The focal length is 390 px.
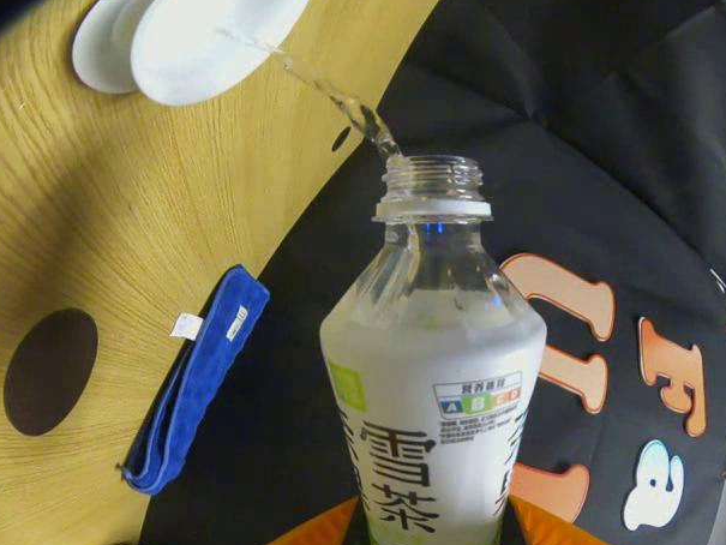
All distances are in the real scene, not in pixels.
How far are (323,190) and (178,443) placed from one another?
49.8cm

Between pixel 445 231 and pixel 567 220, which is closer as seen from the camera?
pixel 445 231

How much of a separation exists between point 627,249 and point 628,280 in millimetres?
98

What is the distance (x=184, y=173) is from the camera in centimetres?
26.1

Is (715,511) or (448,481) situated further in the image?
(715,511)

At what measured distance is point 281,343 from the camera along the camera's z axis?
0.55 metres

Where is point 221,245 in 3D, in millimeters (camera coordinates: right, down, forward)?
(-159, -38, 413)

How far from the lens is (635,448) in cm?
53.3

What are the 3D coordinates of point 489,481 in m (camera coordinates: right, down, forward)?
(0.030, 0.058, 0.078)

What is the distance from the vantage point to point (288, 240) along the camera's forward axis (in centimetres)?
62.8

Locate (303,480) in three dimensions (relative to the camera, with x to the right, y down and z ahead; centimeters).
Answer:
(-9.2, 30.6, 44.2)

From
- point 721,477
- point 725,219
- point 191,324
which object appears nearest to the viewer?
point 191,324

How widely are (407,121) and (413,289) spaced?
28.94 inches

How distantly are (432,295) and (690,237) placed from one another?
49.20 inches

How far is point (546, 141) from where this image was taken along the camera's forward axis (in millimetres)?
823

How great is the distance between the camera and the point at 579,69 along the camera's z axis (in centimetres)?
66.9

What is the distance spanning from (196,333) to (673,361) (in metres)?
0.96

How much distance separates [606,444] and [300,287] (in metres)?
0.62

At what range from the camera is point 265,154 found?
0.39m

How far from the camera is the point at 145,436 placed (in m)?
0.36

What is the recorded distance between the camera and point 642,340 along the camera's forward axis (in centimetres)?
66.6

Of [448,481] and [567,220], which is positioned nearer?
[448,481]

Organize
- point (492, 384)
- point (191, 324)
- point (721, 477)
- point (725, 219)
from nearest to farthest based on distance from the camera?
point (492, 384), point (191, 324), point (721, 477), point (725, 219)
